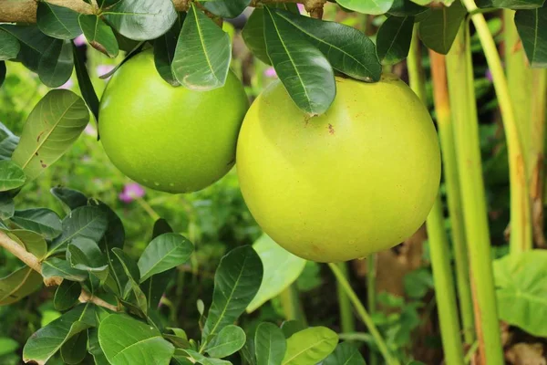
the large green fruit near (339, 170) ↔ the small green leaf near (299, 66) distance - 3.5 inches
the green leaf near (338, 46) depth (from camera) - 34.1 inches
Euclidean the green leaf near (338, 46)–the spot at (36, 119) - 11.6 inches
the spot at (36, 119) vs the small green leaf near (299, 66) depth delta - 5.5 inches
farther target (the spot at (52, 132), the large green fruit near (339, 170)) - the spot at (52, 132)
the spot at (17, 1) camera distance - 34.5 inches
